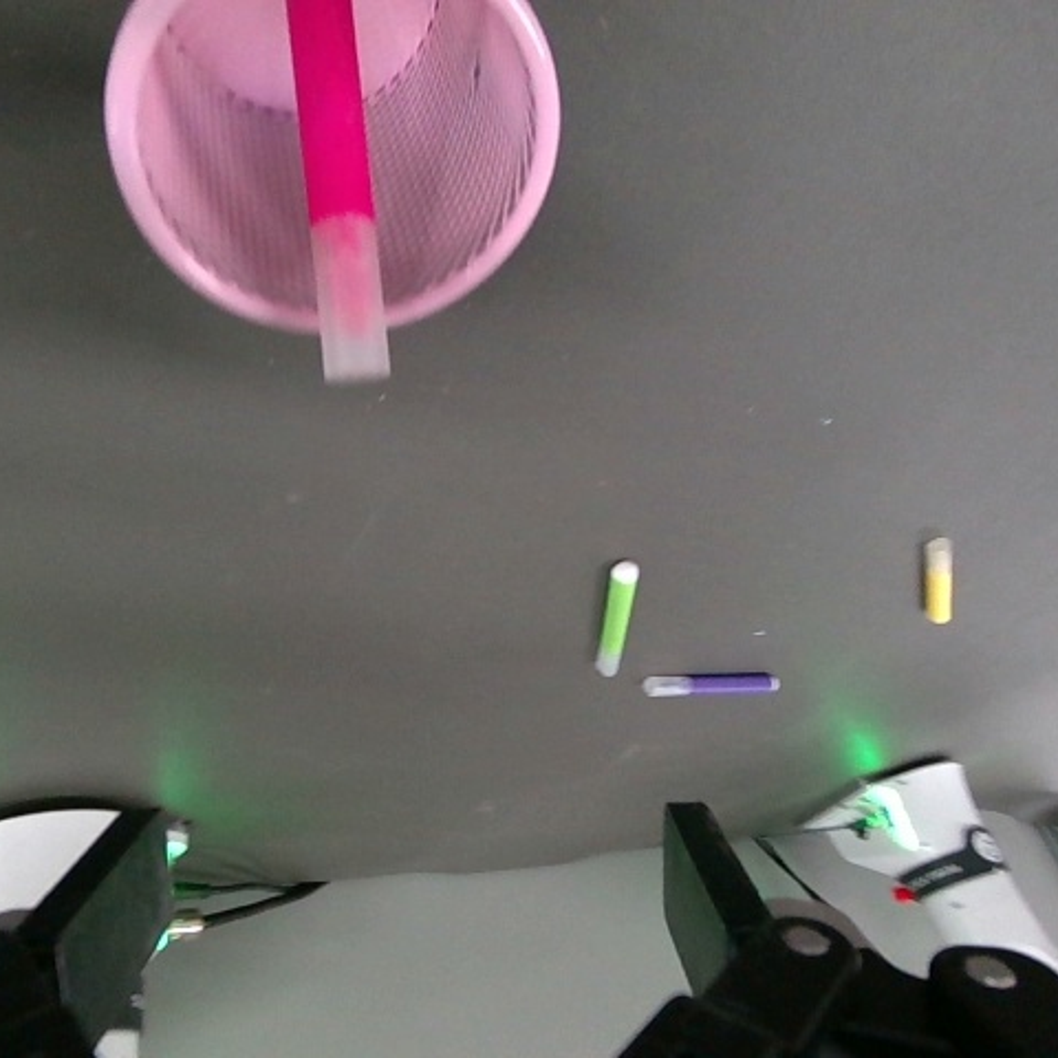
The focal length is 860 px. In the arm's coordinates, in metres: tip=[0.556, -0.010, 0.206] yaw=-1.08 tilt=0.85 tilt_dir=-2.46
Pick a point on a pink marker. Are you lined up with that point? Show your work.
Pink marker: at (338, 170)
Going straight down, the gripper lands at: (301, 239)
Error right in the image ~ 0.012 m
Error up in the image ~ 0.069 m
Image right, in the arm's axes = (cos(yaw), sin(yaw)) = (cos(-1.08), sin(-1.08)) = (0.471, -0.882)
Image up, in the arm's axes = (-sin(yaw), cos(yaw)) = (0.882, 0.471)
Move = error right * image right + error up * image up = 0.012 * (0.471, -0.882) + 0.069 * (0.882, 0.471) = (0.067, 0.022) m
New position = tip + move = (0.556, -0.010) + (0.067, 0.022) = (0.623, 0.012) m
Length of the move = sqrt(0.067**2 + 0.022**2) = 0.071 m
Lined up (within 0.02 m)? 0.071 >= 0.02, so no
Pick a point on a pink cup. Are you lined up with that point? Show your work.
Pink cup: at (455, 71)
Going straight down, the gripper lands at: (301, 239)
Error right in the image ~ 0.047 m
Error up in the image ~ 0.067 m
Image right, in the arm's axes = (cos(yaw), sin(yaw)) = (cos(-1.08), sin(-1.08)) = (0.471, -0.882)
Image up, in the arm's axes = (-sin(yaw), cos(yaw)) = (0.882, 0.471)
Move = error right * image right + error up * image up = 0.047 * (0.471, -0.882) + 0.067 * (0.882, 0.471) = (0.081, -0.010) m
New position = tip + move = (0.556, -0.010) + (0.081, -0.010) = (0.637, -0.020) m
Length of the move = sqrt(0.081**2 + (-0.010)**2) = 0.082 m
Lined up (within 0.02 m)? 0.082 >= 0.02, so no
